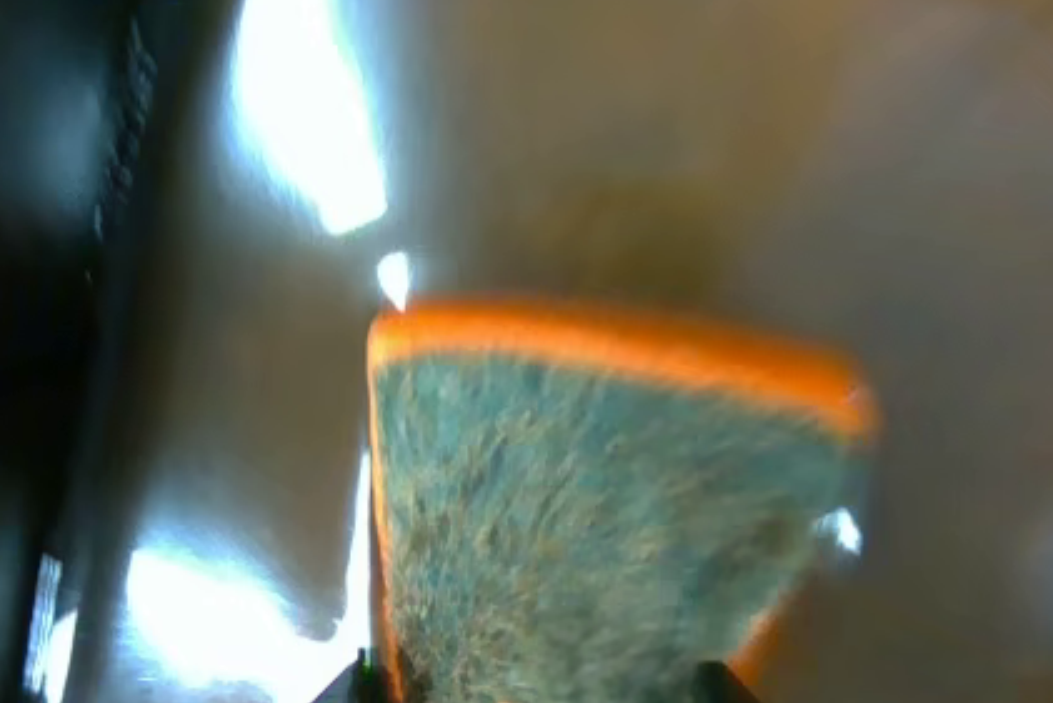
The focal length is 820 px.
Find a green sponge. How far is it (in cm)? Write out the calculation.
Pixel: (619, 456)
Endpoints: (383, 582), (796, 582)
Size in pixels = 796 − 383 = 413 px
Physical size ≈ 4.7 cm
Depth = focal length × physical size ÷ size in pixels = 820 × 4.7 ÷ 413 = 9.3 cm
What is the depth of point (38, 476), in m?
0.106
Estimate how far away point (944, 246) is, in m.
0.099
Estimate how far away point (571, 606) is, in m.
0.089
